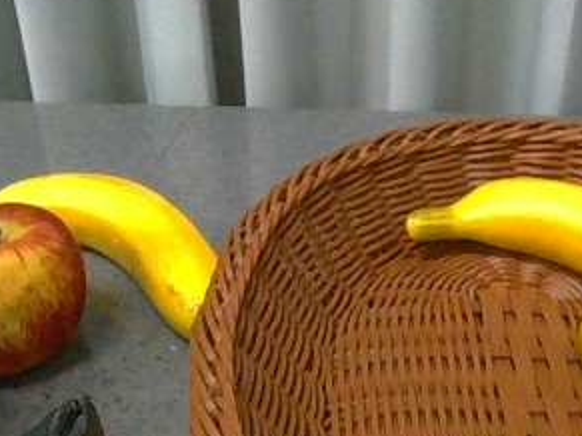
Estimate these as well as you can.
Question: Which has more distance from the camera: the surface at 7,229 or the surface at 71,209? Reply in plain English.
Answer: From the camera's viewpoint, the farther of the surface at 71,209 and the surface at 7,229 is the surface at 71,209.

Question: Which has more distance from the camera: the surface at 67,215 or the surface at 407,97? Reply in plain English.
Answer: From the camera's viewpoint, the farther of the surface at 407,97 and the surface at 67,215 is the surface at 407,97.

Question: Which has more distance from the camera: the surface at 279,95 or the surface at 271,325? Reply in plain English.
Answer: From the camera's viewpoint, the farther of the surface at 271,325 and the surface at 279,95 is the surface at 279,95.

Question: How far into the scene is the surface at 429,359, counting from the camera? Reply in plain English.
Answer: Judging by eye, the surface at 429,359 is 33.8 cm from the camera.

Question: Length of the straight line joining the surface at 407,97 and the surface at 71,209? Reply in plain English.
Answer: The surface at 407,97 and the surface at 71,209 sit about 30.9 cm from each other.

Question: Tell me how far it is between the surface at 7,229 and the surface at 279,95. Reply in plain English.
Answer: The direct distance between the surface at 7,229 and the surface at 279,95 works out to 33.3 cm.

